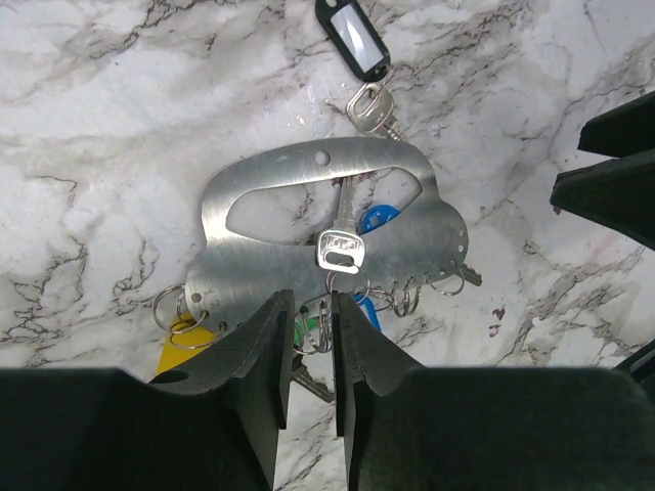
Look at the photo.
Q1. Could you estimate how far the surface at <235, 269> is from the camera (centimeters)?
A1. 19.2

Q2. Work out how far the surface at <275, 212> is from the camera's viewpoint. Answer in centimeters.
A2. 19.6

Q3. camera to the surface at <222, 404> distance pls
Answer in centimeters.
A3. 6.1

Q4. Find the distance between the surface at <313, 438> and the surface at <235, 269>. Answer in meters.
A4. 0.105

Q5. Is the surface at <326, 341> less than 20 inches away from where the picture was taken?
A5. yes

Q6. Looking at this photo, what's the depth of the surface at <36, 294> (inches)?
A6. 6.5

